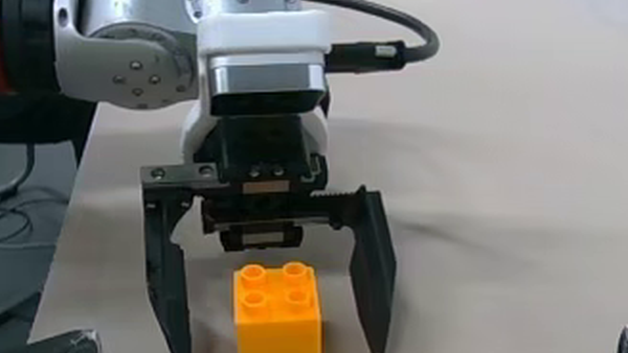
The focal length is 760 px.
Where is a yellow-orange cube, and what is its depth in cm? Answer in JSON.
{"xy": [280, 332], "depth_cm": 26.0}
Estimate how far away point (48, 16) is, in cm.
32.7
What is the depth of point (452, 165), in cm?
40.9
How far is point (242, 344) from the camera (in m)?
0.262
